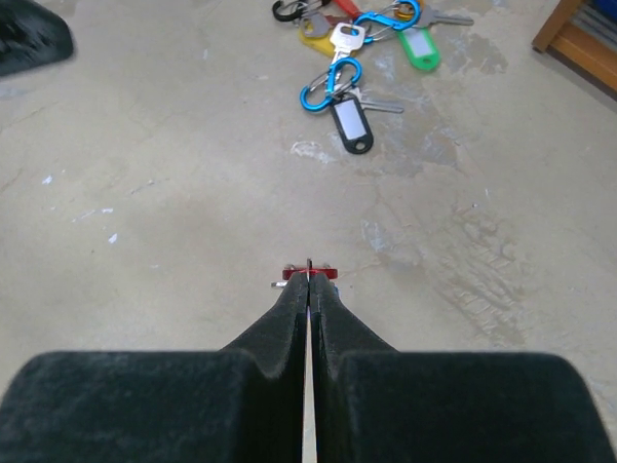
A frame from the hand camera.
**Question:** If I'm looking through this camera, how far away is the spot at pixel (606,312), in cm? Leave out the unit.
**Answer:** 25.2

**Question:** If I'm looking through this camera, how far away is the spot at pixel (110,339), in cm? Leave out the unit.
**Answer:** 26.8

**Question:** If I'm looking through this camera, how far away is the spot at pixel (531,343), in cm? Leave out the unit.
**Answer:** 25.1

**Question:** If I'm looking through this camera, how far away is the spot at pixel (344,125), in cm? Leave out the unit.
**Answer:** 29.0

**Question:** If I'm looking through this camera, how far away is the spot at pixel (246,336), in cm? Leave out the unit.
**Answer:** 8.7

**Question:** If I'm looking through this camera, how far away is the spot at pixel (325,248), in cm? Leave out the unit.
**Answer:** 27.3

